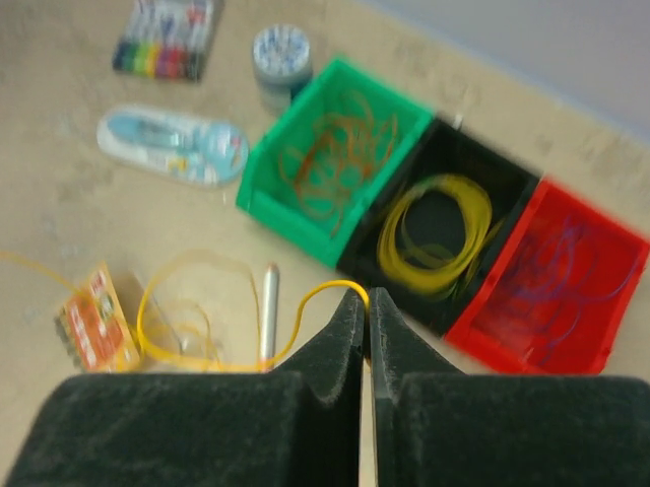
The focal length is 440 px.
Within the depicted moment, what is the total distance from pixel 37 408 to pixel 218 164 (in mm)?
286

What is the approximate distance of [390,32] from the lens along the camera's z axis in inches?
22.34

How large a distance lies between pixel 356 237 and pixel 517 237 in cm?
14.5

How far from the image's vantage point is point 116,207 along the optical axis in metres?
0.487

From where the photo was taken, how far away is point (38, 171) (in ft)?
1.653

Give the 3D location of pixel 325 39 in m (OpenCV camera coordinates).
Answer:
(0.002, -0.259, 0.564)

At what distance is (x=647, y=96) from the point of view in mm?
465

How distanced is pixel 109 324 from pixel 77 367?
1.93 inches

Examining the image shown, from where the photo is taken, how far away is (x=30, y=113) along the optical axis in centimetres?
53.1

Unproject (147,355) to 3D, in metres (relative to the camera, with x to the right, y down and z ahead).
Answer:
(-0.165, 0.106, 0.432)

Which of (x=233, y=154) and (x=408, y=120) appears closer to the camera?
(x=408, y=120)

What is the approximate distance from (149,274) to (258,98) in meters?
0.235

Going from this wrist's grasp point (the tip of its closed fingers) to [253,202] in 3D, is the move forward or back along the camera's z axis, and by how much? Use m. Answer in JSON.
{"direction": "forward", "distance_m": 0.291}

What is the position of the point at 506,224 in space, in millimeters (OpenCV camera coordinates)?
(166, -17, 388)

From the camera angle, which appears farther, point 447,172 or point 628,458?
point 447,172

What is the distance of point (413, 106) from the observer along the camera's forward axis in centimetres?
43.1

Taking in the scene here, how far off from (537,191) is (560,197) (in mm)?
22

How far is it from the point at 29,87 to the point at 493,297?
1.868ft

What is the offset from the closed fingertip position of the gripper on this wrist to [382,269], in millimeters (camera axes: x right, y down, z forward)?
(43, 8, 287)

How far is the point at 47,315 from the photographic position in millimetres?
449

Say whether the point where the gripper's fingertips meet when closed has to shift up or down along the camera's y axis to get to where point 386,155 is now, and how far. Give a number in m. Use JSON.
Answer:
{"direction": "up", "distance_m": 0.112}

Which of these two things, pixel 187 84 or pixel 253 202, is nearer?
pixel 253 202

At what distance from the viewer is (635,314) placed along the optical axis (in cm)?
43.2

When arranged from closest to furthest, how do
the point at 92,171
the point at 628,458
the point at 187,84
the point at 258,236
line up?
the point at 628,458
the point at 258,236
the point at 92,171
the point at 187,84

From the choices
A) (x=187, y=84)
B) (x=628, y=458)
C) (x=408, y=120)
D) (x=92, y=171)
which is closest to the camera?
(x=628, y=458)

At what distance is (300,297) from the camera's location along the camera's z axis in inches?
17.67

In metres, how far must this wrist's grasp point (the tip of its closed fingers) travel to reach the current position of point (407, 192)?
0.324
